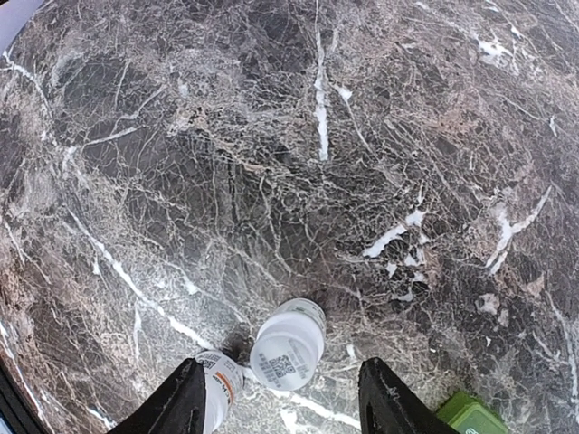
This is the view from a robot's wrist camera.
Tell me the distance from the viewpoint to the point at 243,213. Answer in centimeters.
about 17cm
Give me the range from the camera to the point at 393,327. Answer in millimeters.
about 149mm
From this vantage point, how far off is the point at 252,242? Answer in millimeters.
about 163mm
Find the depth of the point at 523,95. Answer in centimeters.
about 15cm
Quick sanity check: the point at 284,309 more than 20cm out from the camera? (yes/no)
no
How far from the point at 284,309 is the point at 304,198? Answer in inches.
about 2in
